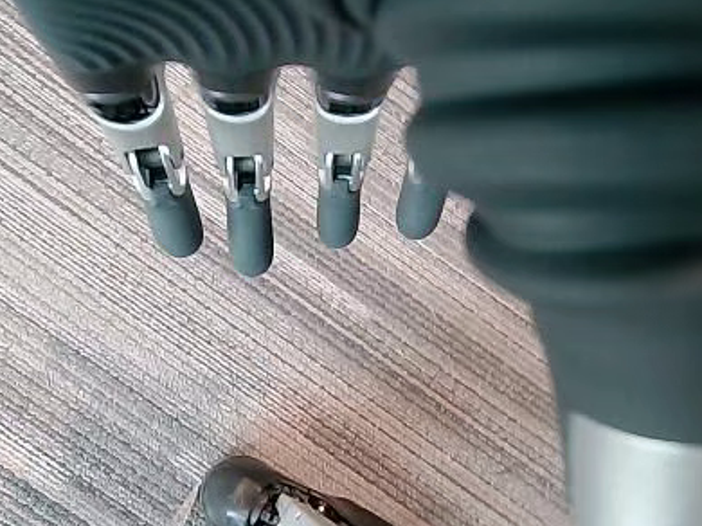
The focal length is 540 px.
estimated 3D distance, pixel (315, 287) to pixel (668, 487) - 39.5 centimeters.
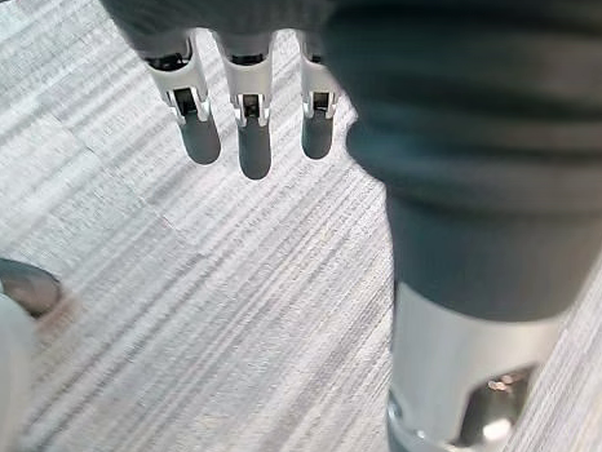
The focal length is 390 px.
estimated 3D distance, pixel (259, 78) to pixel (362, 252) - 54.5 centimeters.
